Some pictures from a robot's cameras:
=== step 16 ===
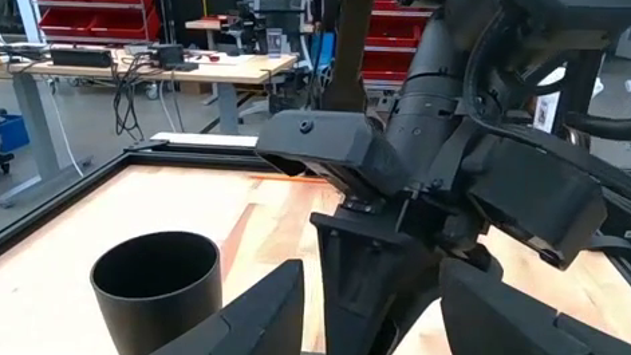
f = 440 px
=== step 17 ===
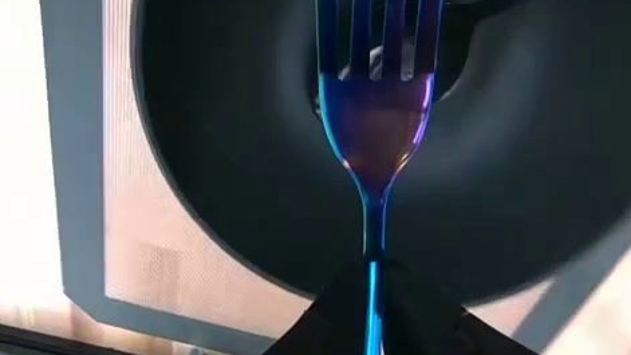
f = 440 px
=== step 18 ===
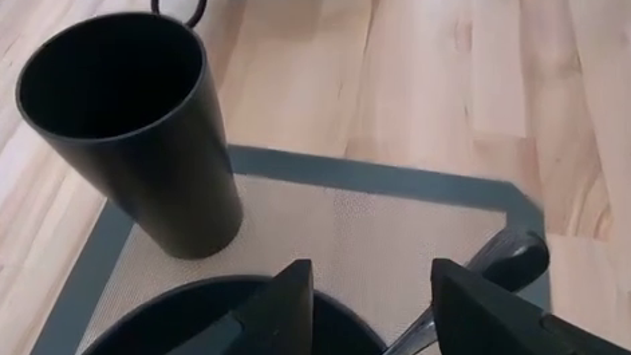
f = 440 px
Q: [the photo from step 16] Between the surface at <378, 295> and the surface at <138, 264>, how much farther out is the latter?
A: 110 mm
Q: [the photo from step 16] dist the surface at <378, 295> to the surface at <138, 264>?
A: 187 mm
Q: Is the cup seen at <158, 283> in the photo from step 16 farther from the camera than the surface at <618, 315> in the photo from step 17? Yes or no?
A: Yes
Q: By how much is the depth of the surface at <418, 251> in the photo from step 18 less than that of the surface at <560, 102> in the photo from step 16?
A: 389 mm
